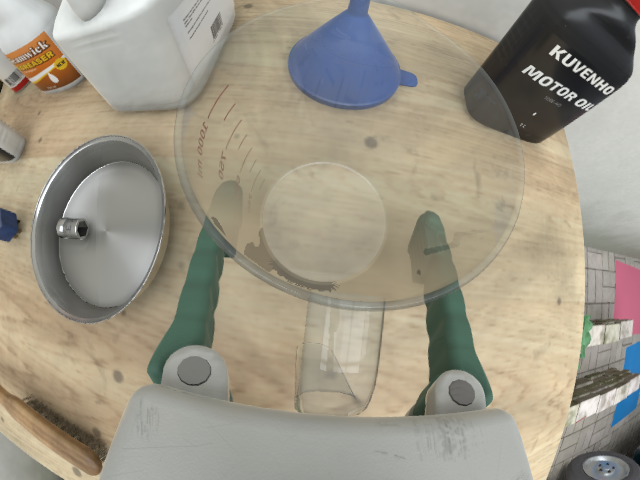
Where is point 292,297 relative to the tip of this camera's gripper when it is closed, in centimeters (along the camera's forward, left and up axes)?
(3.3, 2.7, -5.7)

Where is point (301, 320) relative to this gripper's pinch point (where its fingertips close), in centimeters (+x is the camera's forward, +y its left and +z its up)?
(3.1, 2.0, -7.4)

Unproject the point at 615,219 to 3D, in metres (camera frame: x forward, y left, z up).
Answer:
(0.777, -1.317, 0.091)

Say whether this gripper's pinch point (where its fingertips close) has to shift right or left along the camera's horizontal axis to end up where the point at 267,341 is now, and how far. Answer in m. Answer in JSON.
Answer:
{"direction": "left", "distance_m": 0.045}

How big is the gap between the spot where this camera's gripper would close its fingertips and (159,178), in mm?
123

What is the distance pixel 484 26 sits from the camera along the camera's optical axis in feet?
0.908

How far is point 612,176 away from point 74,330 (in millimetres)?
1180

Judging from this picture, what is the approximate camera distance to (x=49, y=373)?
17.2 cm

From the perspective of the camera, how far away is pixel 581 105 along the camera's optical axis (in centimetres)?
16.7

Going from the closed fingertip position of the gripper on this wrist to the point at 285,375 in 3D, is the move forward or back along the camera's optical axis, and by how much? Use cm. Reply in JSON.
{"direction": "forward", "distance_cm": 2.2}

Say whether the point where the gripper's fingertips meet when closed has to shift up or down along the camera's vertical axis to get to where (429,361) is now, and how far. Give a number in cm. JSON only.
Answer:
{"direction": "down", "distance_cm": 6.3}

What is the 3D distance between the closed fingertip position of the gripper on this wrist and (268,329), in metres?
0.096

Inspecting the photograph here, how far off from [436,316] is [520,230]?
200 mm

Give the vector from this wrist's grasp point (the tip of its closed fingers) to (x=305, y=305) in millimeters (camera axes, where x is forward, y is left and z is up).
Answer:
(33, 17, -63)

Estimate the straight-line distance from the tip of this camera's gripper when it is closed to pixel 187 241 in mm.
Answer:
117

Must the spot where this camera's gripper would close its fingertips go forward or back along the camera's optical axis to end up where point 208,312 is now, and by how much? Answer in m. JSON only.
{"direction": "back", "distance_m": 0.086}

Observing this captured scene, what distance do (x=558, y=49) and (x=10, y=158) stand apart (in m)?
0.569

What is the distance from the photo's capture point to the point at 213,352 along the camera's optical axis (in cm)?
7.1

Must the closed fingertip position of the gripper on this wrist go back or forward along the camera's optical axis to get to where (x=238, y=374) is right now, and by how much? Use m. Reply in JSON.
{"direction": "forward", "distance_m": 0.019}

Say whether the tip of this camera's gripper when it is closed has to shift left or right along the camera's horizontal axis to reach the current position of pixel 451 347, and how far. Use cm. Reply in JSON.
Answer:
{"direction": "right", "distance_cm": 4.1}
